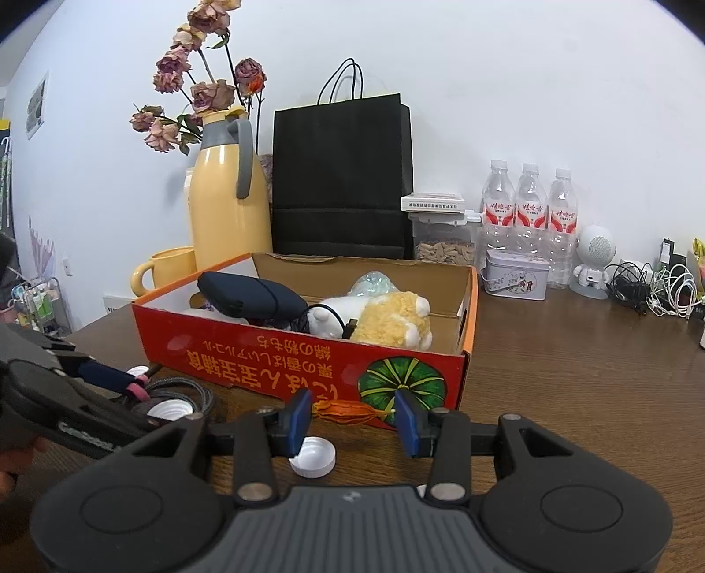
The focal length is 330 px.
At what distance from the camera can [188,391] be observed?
26.0cm

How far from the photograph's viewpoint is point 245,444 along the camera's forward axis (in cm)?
7.4

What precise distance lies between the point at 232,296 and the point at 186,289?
0.111 meters

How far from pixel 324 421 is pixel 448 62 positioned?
0.658m

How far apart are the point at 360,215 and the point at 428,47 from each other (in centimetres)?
39.4

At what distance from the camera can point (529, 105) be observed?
461 mm

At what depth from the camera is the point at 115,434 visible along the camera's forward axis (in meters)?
0.115

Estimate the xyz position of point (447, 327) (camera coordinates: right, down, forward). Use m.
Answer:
(0.113, 0.011, 0.386)

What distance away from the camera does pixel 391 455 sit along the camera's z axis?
207 millimetres

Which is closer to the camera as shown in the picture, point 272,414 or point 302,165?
point 272,414

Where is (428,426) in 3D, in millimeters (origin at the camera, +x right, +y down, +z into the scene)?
(23, 33, 95)

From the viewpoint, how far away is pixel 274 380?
0.248 metres

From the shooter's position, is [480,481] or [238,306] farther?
[238,306]

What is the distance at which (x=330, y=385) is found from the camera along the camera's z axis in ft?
0.748

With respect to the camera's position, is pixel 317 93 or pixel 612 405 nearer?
pixel 612 405

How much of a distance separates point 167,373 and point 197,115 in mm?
461

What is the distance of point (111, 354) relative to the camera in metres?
0.336

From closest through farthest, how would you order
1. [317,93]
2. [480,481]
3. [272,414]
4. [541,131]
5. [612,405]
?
[272,414]
[480,481]
[612,405]
[541,131]
[317,93]

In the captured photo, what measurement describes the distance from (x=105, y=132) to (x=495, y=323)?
1349 millimetres

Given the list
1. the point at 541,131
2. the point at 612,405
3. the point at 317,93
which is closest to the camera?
the point at 612,405

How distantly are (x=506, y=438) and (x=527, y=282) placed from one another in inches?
18.60

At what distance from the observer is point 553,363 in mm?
301

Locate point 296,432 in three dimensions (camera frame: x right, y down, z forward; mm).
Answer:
(-17, 35, 95)
